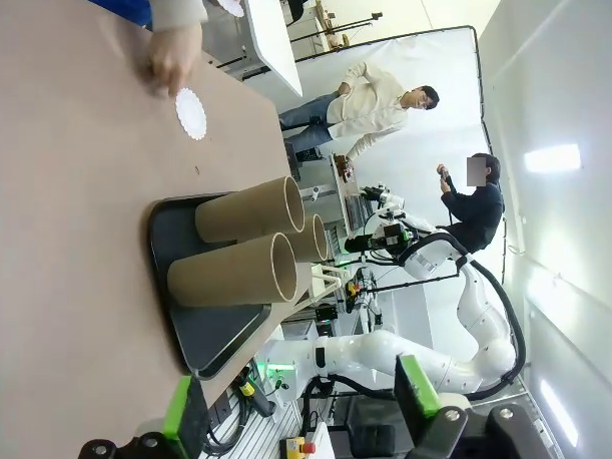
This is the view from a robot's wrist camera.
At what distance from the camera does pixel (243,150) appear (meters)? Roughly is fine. 0.80 m.
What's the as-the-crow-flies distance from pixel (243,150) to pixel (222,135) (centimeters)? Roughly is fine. 10 cm.
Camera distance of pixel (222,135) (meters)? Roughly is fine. 0.71 m.
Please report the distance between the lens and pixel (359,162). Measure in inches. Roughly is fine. 129 in.
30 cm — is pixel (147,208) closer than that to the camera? No.
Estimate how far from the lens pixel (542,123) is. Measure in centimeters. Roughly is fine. 277 cm.
